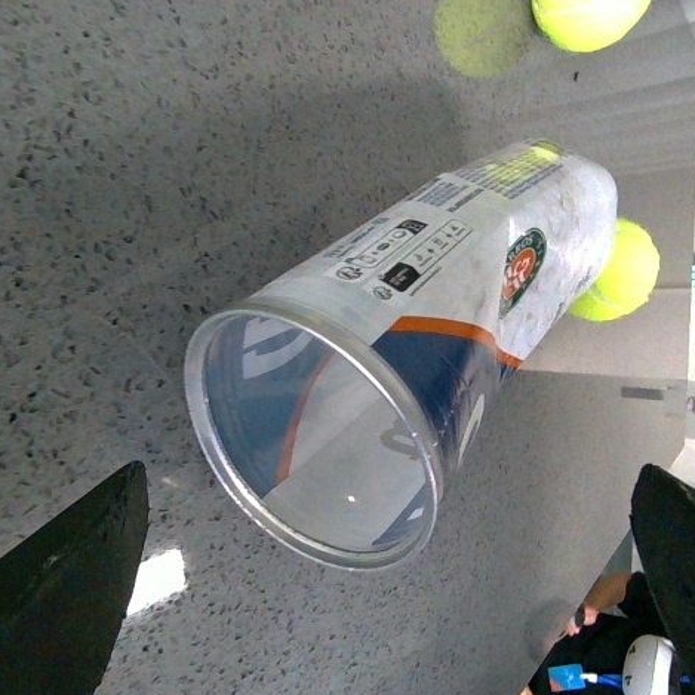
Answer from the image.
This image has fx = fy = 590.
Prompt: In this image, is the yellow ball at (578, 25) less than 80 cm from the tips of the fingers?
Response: Yes.

